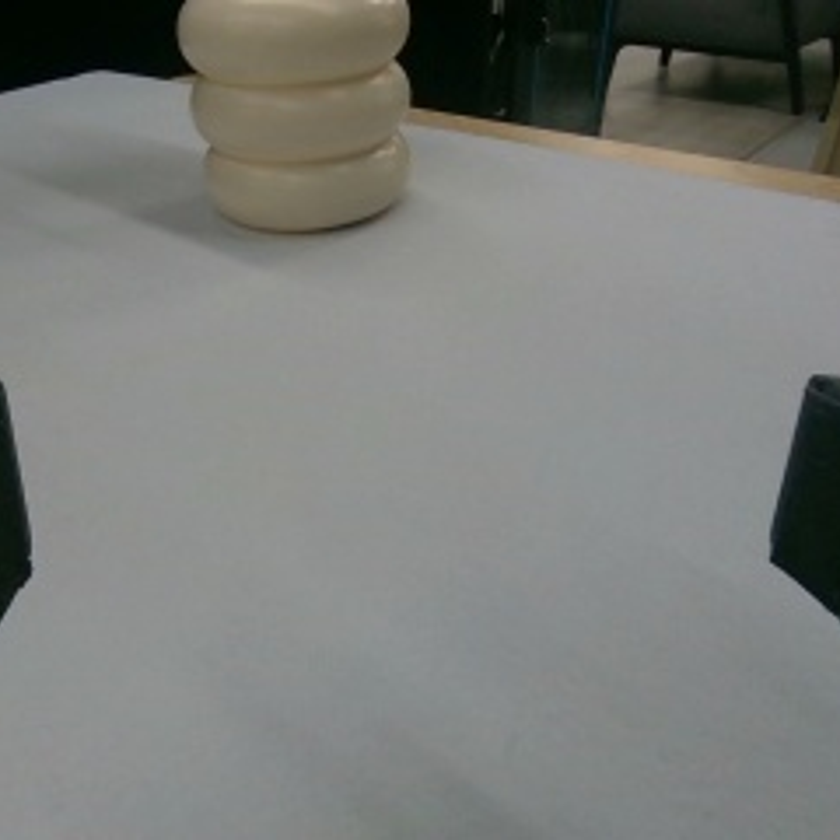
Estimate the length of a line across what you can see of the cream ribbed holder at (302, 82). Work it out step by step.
Actual span: about 9.4 cm
Edges: (194, 115), (404, 115)
Apparent span = 404 - 194 = 210 px
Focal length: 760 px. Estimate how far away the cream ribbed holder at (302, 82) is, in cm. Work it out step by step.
Depth = focal length * actual span / apparent span = 760 * 9.4 / 210 = 34.0 cm
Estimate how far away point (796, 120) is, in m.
2.79
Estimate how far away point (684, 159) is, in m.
0.48
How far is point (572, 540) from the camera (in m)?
0.19
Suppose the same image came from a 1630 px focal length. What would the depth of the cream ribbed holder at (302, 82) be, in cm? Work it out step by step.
Depth = focal length * actual span / apparent span = 1630 * 9.4 / 210 = 73.0 cm
